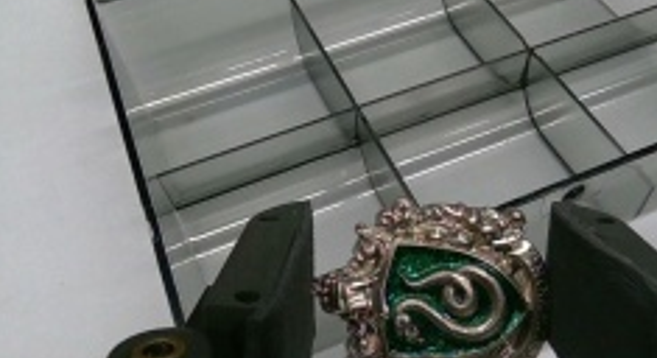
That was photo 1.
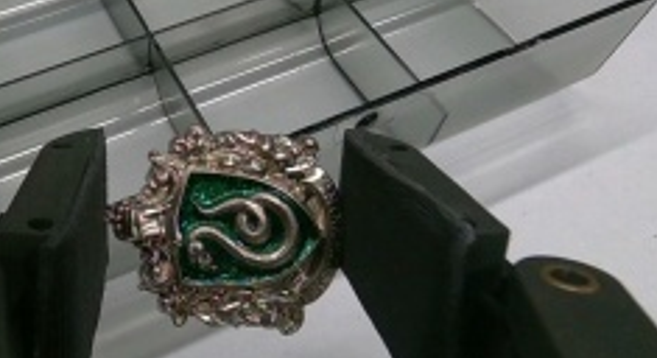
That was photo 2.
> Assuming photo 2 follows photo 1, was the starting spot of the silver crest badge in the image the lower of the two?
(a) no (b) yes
(b)
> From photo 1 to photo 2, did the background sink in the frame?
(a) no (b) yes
(a)
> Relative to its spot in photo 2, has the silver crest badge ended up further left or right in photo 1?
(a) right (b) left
(a)
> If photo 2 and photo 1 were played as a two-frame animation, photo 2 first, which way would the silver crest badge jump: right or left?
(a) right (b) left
(a)
